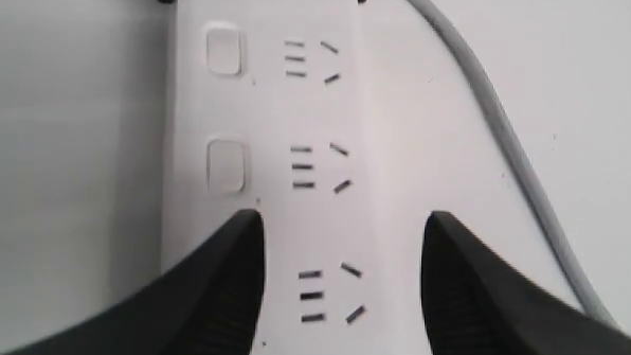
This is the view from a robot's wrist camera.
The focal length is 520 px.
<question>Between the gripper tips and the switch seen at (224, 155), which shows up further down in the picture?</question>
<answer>the gripper tips</answer>
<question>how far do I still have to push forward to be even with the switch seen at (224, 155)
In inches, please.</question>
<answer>2</answer>
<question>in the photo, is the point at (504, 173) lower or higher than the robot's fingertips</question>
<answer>higher</answer>
